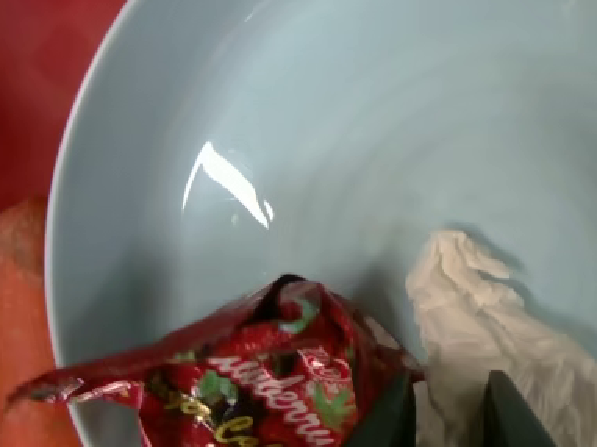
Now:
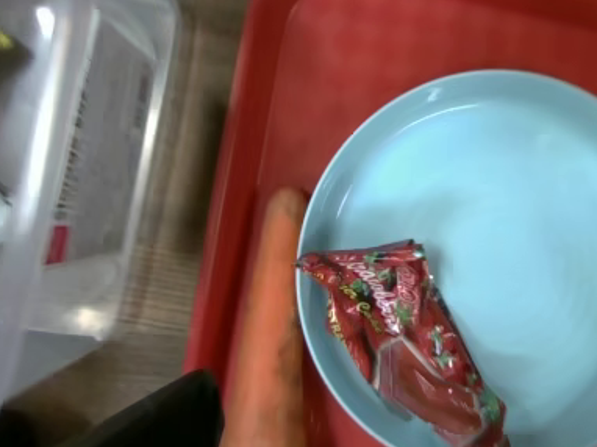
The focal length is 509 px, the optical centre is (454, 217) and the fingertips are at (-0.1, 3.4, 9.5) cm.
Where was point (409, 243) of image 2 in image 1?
[292, 289]
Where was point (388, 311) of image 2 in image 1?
[300, 411]
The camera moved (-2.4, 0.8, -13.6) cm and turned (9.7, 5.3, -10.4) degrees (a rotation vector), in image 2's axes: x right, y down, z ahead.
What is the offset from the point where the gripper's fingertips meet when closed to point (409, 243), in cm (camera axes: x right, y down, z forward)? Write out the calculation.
In image 1: (292, 289)
Lens distortion: small
With the camera's turn undone = (292, 289) rotated by (-9.7, -5.3, 10.4) degrees = (212, 346)
Parallax in x = 212 − 409 = -197 px
Pixels from centre = 212 − 454 = -242 px
Depth = (focal length × move right − pixels from centre × move ahead) ÷ parallax = (509 × (-2.4) − (-242) × (-13.6)) ÷ (-197) = (-1221.6 − 3291.2) ÷ (-197) = -4512.8 ÷ (-197) = 22.9 cm
Right of the camera = (x − centre x) × depth ÷ focal length = (409 − 454) × 22.9 ÷ 509 = -2.0 cm
Down from the camera = (y − centre y) × depth ÷ focal length = (243 − 217) × 22.9 ÷ 509 = 1.2 cm
From the fingertips = (right, down, depth) − fingertips = (-2.0, 1.2, 22.9) − (-0.1, 3.4, 9.5) = (-1.9, -2.2, 13.4) cm
Would the fingertips close on that exact spot? no
